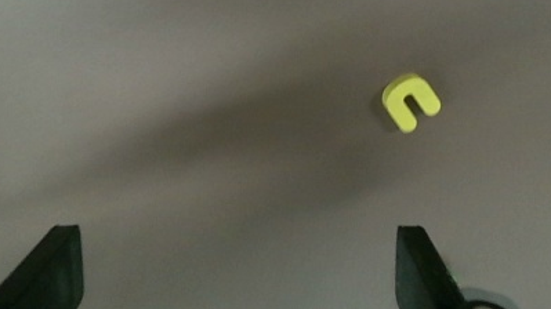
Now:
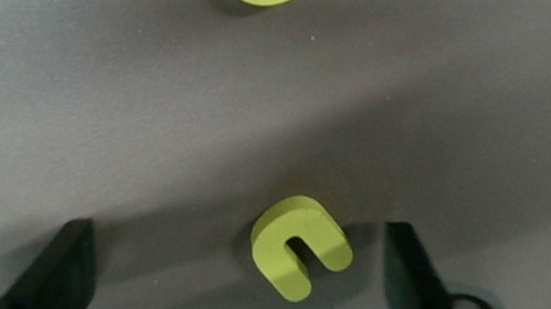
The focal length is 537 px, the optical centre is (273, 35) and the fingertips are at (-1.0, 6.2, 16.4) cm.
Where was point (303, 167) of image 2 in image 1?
[414, 57]
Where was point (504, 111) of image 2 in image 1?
[527, 29]
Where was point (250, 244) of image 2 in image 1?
[384, 98]
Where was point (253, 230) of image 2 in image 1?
[385, 90]
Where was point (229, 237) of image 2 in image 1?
[371, 95]
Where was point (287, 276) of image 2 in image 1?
[404, 117]
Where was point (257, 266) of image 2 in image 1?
[388, 110]
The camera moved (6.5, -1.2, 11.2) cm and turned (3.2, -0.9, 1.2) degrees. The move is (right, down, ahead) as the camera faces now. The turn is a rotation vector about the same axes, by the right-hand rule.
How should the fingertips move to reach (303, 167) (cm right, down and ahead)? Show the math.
Match in image 1: (414, 57)
Lens distortion: small
Without the rotation = (414, 57) rotated by (-3.2, 0.9, -1.2) degrees = (424, 84)
Disparity in x = 424 - 303 = 121 px
Pixels from centre = 424 - 273 = 151 px
Depth = (focal length * move right - pixels from centre * move ahead) / disparity = (537 * 6.5 - 151 * 11.2) / 121 = (3490.5 - 1691.2) / 121 = 1799.3 / 121 = 14.9 cm
Right of the camera = (x - centre x) * depth / focal length = (303 - 273) * 14.9 / 537 = 0.8 cm
Down from the camera = (y - centre y) * depth / focal length = (167 - 35) * 14.9 / 537 = 3.7 cm
Offset = (right, down, depth) - fingertips = (0.8, 3.7, 14.9) - (-1.0, 6.2, 16.4) = (1.8, -2.5, -1.5) cm
Would closing now pinch that exact spot? no
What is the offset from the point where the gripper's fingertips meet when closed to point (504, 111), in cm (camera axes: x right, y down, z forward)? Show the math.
Match in image 1: (527, 29)
Lens distortion: small
Without the rotation = (527, 29) rotated by (-3.2, 0.9, -1.2) degrees = (538, 54)
Disparity in y = 54 - 111 = -57 px
Pixels from centre = 54 - 35 = 19 px
Depth = (focal length * move down - pixels from centre * move ahead) / disparity = (537 * (-1.2) - 19 * 11.2) / (-57) = (-644.4 - 212.8) / (-57) = -857.2 / (-57) = 15.0 cm
Right of the camera = (x - centre x) * depth / focal length = (504 - 273) * 15.0 / 537 = 6.5 cm
Down from the camera = (y - centre y) * depth / focal length = (111 - 35) * 15.0 / 537 = 2.1 cm
Offset = (right, down, depth) - fingertips = (6.5, 2.1, 15.0) - (-1.0, 6.2, 16.4) = (7.5, -4.1, -1.4) cm
Would closing now pinch that exact spot? no
